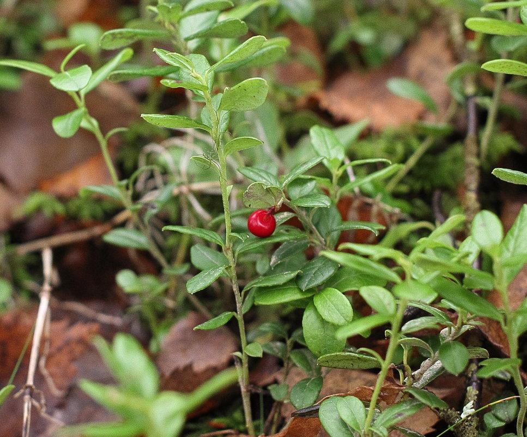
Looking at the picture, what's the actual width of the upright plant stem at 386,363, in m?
0.002 metres

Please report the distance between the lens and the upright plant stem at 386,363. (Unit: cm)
16.6 centimetres

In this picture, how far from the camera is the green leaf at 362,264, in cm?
16.0 centimetres

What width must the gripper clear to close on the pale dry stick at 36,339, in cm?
0.3 centimetres

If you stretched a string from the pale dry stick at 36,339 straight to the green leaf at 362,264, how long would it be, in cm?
13.3 centimetres

